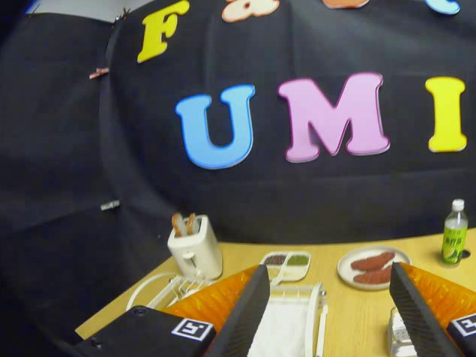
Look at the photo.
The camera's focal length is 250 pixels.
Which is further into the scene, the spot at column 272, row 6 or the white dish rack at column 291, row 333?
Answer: The spot at column 272, row 6
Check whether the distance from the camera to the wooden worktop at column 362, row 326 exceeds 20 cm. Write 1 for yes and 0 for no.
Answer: 1
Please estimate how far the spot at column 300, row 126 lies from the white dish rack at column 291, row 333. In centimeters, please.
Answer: 68.4 cm
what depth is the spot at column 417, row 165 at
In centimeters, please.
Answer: 65.5 cm
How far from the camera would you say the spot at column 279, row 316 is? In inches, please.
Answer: 19.3 in
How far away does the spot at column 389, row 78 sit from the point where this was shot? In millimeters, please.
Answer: 621 mm
